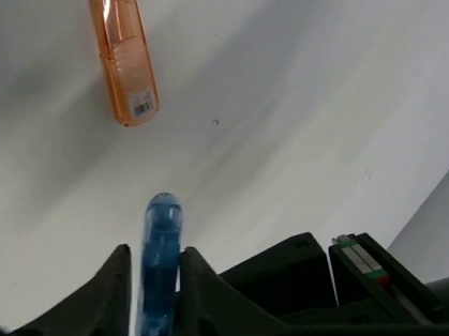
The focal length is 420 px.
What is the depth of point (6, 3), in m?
0.182
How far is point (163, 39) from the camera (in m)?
0.239
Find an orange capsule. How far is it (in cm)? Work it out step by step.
Location: (129, 75)
Edge pixels: (98, 45), (143, 34)
Span in the image = √((143 − 98)² + (45 − 34)²) = 46 px
Physical span ≈ 2.4 cm
Distance = focal length × physical span / span in the image = 420 × 2.4 / 46 = 21.9 cm
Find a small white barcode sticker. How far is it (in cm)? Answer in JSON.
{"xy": [140, 102], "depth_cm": 23.3}
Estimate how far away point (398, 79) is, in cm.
43.4
